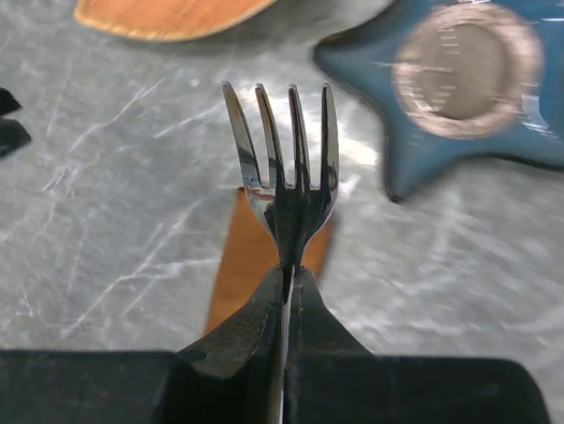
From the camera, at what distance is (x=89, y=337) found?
459 millimetres

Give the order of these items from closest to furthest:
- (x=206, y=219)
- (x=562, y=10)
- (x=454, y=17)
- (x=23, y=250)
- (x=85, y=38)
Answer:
(x=562, y=10) → (x=454, y=17) → (x=206, y=219) → (x=85, y=38) → (x=23, y=250)

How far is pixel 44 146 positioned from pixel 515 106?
45.9 centimetres

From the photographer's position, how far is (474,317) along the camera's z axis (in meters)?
0.340

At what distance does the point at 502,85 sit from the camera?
1.048ft

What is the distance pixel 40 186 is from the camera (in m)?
0.470

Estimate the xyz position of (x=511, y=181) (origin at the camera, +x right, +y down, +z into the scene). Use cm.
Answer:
(18.5, -2.4, 32.8)

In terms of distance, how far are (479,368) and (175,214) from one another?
0.408m

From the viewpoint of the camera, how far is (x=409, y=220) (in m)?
0.354

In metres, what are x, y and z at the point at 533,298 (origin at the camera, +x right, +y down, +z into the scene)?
(0.203, 0.070, 0.326)

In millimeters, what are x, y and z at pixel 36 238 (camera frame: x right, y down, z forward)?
(-269, 30, 474)

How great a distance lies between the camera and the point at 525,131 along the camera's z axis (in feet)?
1.002

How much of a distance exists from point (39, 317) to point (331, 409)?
1.759 feet

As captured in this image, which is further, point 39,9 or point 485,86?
point 39,9

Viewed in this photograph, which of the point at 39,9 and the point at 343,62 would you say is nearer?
the point at 343,62

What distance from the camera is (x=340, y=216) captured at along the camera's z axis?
1.220 feet

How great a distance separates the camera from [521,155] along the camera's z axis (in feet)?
0.966

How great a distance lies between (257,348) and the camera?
7.9 centimetres

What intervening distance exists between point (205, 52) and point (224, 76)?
1.22 inches

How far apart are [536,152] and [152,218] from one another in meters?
0.344

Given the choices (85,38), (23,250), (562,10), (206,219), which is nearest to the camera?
(562,10)

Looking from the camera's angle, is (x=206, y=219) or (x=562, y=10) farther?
(x=206, y=219)

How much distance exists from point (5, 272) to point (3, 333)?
7.2cm
